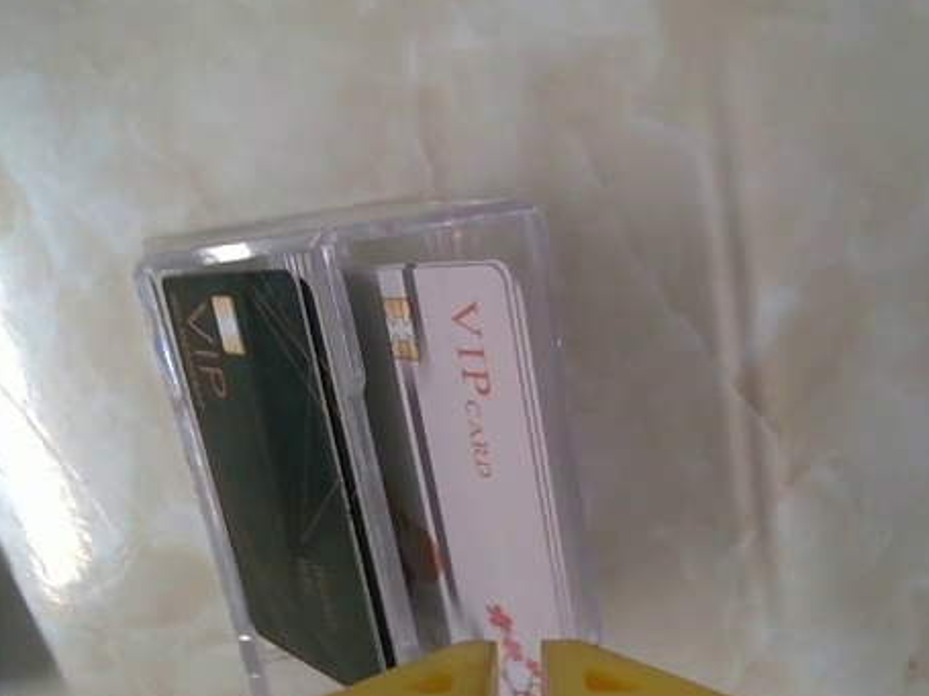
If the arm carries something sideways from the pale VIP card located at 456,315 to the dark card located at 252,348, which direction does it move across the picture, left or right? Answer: Left
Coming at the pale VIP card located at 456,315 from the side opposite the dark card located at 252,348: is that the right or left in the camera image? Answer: Right
